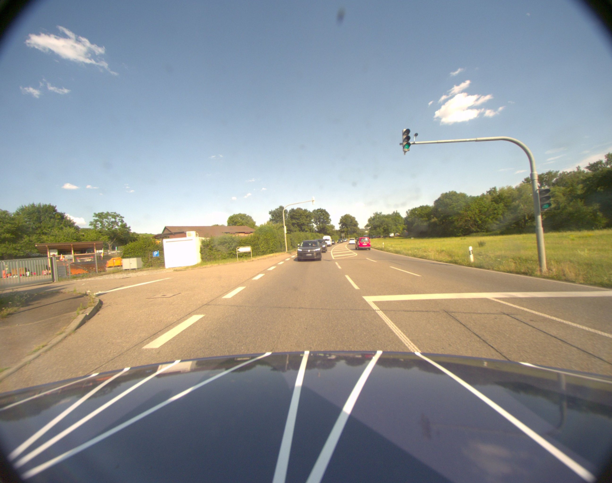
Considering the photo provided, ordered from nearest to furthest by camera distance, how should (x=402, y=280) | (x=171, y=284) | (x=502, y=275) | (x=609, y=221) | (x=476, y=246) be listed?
(x=402, y=280) → (x=502, y=275) → (x=171, y=284) → (x=476, y=246) → (x=609, y=221)

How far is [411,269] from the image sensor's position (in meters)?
11.3

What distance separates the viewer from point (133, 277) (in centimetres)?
1630

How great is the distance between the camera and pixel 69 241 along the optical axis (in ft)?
140

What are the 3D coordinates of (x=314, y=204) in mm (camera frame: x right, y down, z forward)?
(916, -4769, 26242)

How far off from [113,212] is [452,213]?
3991 inches

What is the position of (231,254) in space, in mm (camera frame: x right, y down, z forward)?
(-8159, 1129, 23051)

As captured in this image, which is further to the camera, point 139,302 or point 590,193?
point 590,193

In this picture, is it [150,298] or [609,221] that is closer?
[150,298]

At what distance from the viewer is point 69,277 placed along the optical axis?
17378 millimetres

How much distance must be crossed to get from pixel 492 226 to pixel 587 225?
26.6 m

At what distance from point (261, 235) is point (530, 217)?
6601 cm

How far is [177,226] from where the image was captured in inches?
2089

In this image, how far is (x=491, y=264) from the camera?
10.2 metres

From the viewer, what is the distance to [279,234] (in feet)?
102

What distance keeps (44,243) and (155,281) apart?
51463 millimetres

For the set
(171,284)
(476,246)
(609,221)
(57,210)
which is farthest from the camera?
(57,210)

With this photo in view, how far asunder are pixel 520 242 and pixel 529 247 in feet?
13.8

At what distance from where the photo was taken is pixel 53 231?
42.7 metres

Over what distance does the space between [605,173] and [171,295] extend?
69.4 meters

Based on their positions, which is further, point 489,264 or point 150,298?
point 489,264

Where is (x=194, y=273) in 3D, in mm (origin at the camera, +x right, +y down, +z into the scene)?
(-7780, 2031, 14780)

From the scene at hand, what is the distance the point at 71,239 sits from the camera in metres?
42.6
